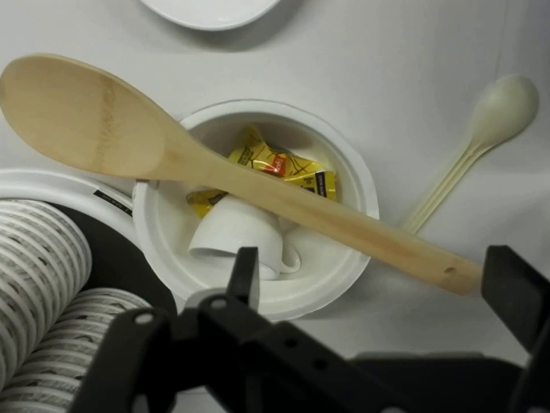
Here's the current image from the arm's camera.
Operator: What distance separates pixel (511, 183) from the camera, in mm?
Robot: ~298 millimeters
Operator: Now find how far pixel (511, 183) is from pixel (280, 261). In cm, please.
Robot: ~17.7 centimeters
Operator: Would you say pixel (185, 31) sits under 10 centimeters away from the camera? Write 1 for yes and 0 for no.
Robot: 0
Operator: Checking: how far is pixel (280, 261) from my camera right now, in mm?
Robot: ~284 millimeters
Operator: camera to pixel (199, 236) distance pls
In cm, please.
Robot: ~27.6 centimeters
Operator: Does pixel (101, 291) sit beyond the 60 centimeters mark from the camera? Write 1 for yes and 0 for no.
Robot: 0
